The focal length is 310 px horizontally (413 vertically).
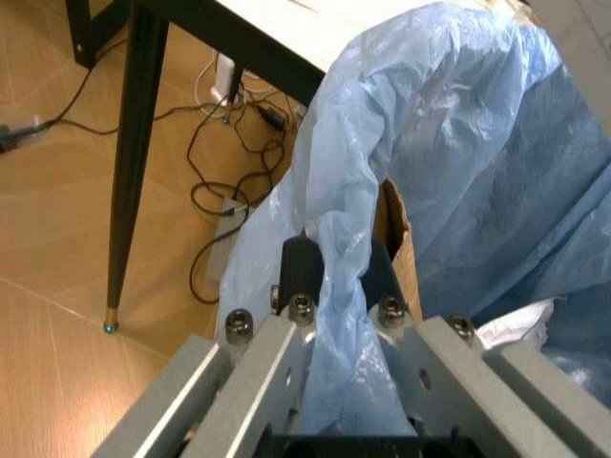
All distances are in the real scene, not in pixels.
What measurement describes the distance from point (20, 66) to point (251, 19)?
1.258m

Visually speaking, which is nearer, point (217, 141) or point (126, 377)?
point (126, 377)

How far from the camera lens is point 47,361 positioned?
0.745m

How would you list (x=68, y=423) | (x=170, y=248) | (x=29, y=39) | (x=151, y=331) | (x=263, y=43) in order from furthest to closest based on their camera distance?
(x=29, y=39) > (x=170, y=248) > (x=151, y=331) > (x=68, y=423) > (x=263, y=43)

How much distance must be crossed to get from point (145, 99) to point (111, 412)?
24.03 inches

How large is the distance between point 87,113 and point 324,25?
3.680ft

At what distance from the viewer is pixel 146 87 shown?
43.4cm

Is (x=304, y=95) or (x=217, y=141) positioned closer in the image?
(x=304, y=95)

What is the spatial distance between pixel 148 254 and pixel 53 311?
25.1 cm

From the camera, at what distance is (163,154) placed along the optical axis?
3.716ft

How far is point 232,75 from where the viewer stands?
1.178m

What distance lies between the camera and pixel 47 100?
41.37 inches

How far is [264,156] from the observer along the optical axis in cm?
131.7

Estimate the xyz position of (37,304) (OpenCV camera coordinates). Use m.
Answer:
(-0.682, 0.144, 0.788)

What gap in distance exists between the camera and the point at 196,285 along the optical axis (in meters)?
0.961

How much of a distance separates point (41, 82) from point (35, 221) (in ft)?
1.469

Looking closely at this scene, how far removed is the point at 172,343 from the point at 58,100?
2.548 feet

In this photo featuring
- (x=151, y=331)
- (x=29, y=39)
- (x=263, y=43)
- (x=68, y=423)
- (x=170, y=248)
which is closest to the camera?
(x=263, y=43)

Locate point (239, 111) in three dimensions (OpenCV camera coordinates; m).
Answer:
(-0.289, -0.396, 1.382)

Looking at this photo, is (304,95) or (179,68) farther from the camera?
(179,68)

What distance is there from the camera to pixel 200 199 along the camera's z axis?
110.4cm

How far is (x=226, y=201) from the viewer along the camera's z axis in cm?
108.9

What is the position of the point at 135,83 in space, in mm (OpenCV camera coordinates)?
(-235, -152, 428)
